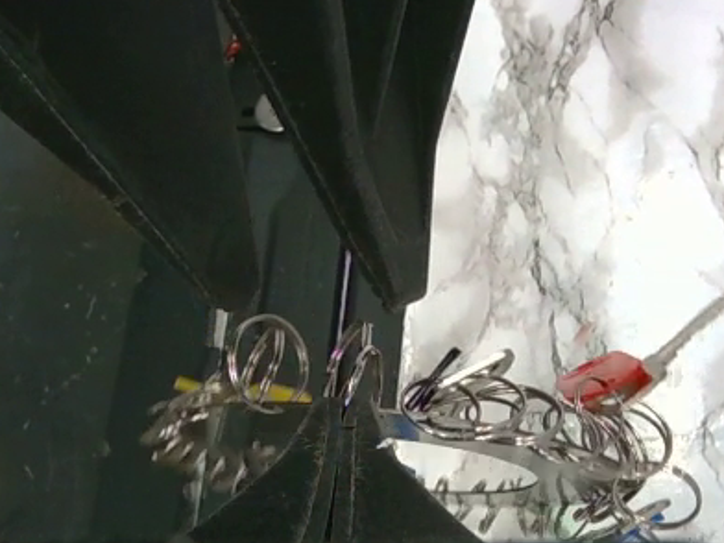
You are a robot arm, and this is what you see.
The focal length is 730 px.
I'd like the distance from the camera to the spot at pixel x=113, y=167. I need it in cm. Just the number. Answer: 11.9
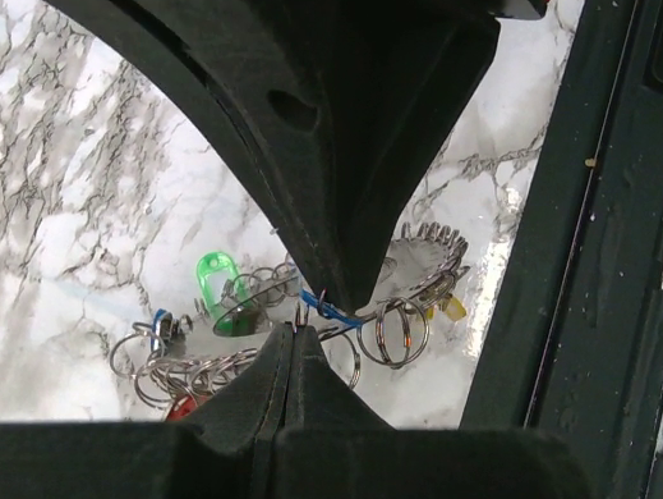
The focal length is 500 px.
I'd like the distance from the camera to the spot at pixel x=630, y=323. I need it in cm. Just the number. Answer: 28.5
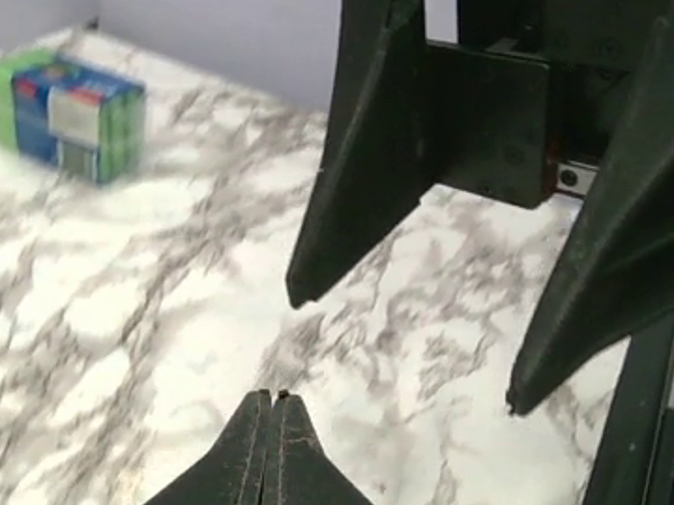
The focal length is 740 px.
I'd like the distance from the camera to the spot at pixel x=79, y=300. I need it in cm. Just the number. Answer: 50.4
